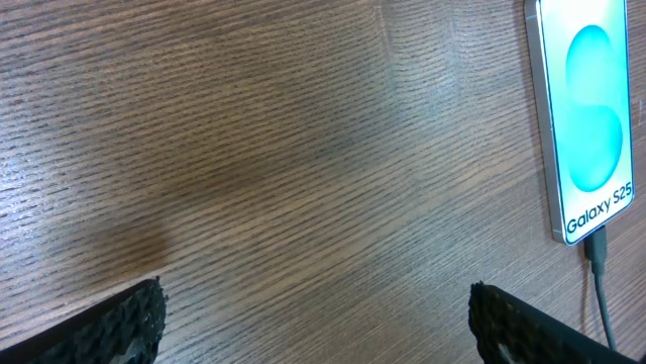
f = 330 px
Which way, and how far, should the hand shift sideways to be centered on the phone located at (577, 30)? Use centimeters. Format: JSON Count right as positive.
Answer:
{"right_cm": 13.3}
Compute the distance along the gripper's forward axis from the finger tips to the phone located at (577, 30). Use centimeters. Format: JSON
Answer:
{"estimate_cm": 11.6}
